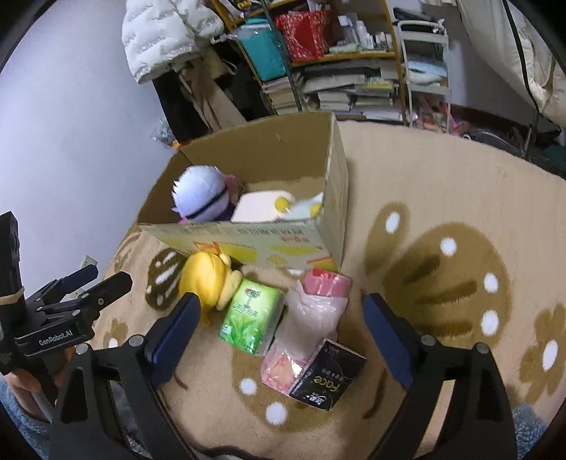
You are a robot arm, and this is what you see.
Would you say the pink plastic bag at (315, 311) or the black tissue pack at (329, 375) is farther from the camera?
pink plastic bag

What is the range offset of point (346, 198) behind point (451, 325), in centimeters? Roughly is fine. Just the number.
10

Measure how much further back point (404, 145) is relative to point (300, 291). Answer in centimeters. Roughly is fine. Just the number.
8

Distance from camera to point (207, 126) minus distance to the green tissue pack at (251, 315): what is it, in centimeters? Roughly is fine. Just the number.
85

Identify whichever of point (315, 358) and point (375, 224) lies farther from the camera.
point (375, 224)

